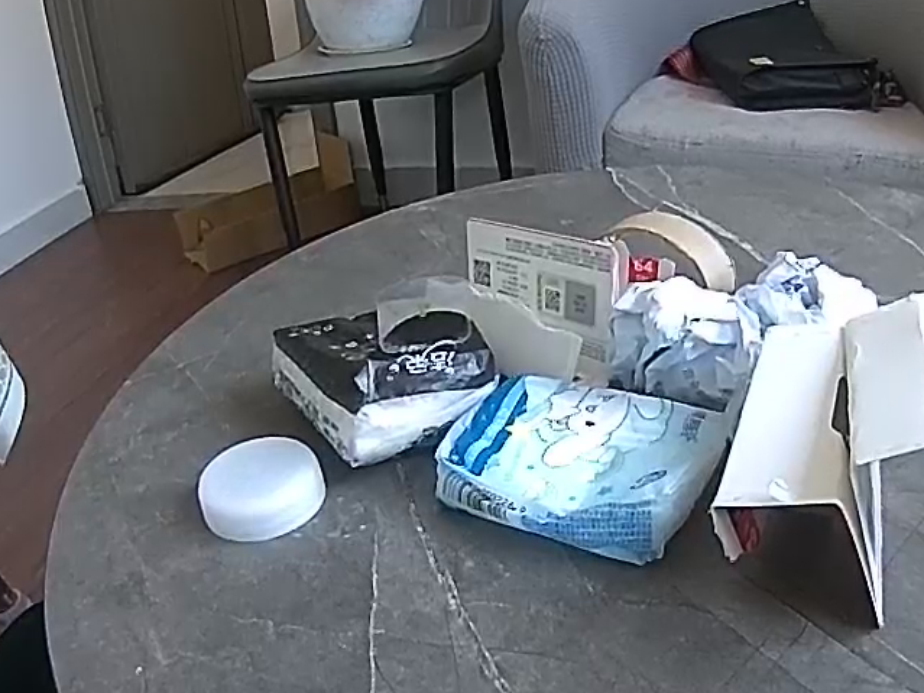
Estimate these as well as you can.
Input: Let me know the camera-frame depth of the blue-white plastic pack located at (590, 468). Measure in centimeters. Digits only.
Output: 25
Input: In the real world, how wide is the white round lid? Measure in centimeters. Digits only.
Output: 4
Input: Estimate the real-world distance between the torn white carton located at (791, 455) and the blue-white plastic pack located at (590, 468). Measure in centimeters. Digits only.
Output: 6
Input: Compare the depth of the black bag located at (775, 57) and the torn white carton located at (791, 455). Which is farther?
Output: black bag
